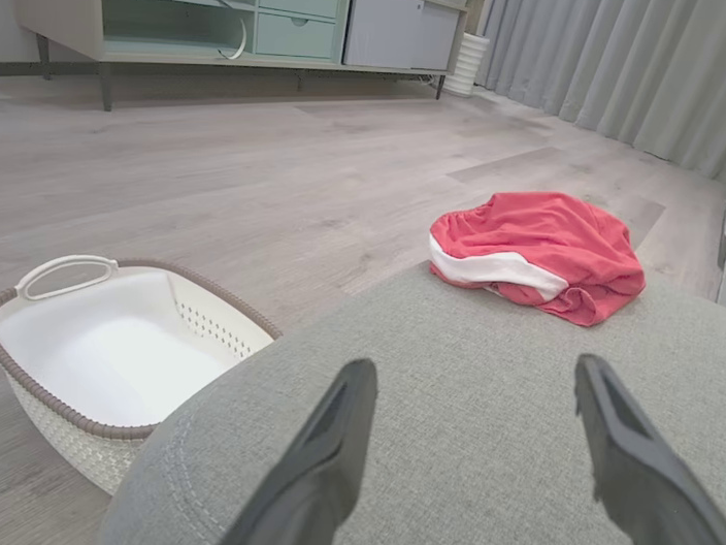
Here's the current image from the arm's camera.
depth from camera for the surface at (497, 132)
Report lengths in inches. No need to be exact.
about 106 in

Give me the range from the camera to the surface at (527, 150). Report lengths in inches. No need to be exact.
about 99 in

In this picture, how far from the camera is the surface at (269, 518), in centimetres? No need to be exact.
about 7 cm

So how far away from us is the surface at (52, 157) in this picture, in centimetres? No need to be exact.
about 137 cm

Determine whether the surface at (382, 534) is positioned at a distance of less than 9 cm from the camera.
no

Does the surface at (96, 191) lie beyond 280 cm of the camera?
no

